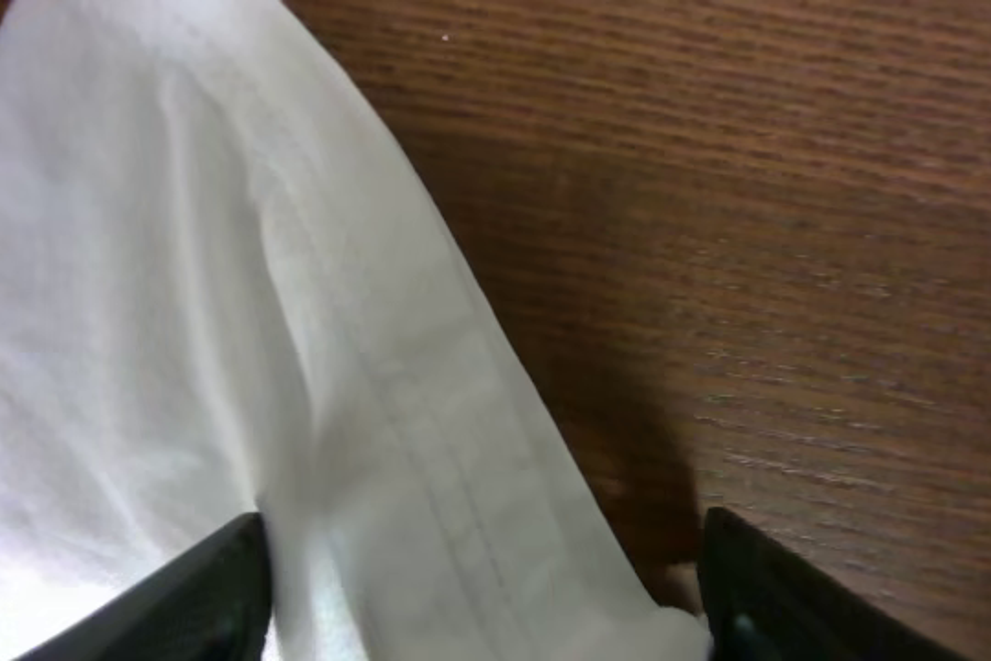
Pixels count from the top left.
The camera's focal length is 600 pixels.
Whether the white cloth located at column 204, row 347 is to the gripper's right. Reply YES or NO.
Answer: NO.
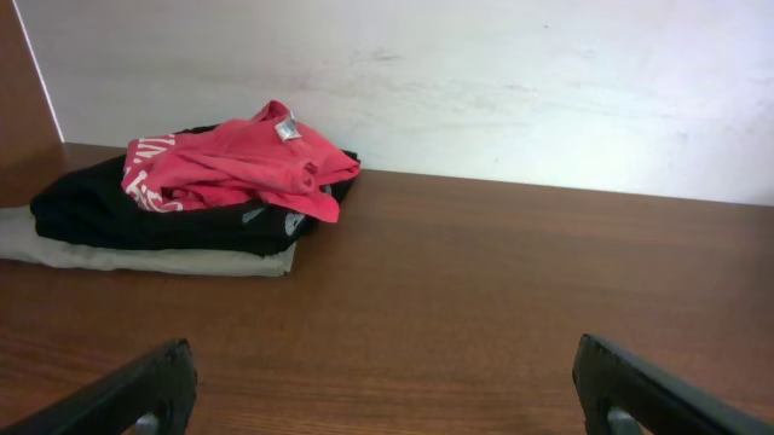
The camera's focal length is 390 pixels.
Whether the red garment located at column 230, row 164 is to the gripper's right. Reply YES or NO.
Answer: NO.
